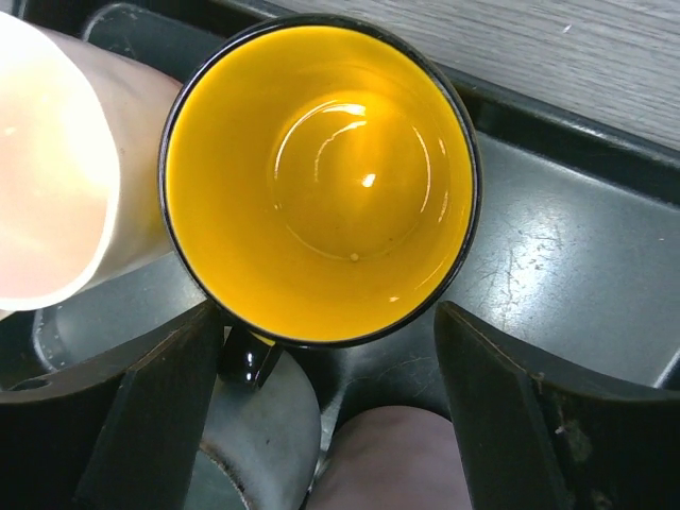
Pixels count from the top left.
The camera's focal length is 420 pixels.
Depth to the yellow cup, please. Use millimetres. Number only.
169

Where does the yellow cup sit laterally compared with the fingertips in millimetres? Number only. Count right as positive.
-3

